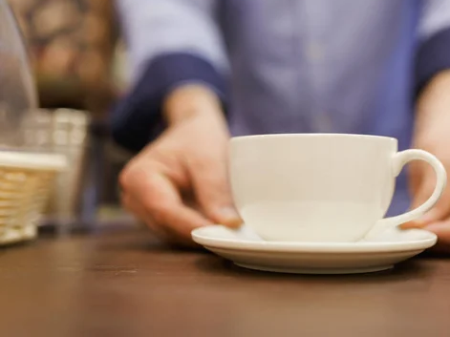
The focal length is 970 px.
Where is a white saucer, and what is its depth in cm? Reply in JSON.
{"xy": [313, 252], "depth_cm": 55.1}
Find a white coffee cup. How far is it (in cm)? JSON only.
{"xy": [320, 185], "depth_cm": 59.4}
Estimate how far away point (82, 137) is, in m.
0.891
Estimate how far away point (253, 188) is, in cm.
61.1
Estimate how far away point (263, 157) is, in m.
0.602
